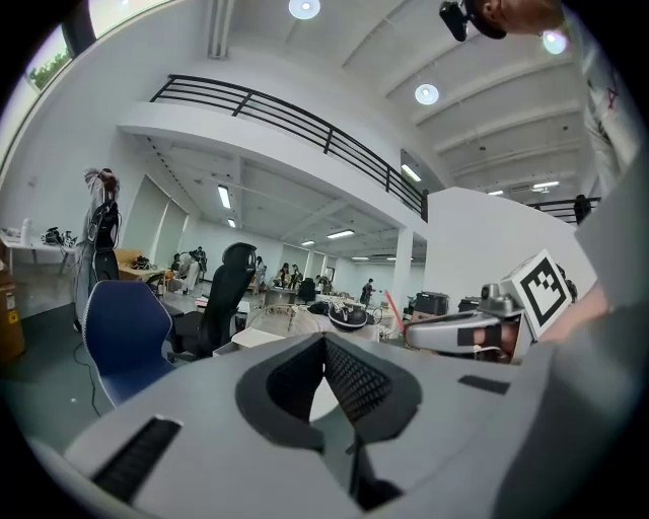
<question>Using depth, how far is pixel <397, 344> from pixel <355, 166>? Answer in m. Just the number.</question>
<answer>3.44</answer>
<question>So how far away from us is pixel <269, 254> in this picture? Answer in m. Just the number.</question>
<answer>5.64</answer>
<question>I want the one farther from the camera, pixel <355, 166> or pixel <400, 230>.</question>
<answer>pixel <400, 230></answer>
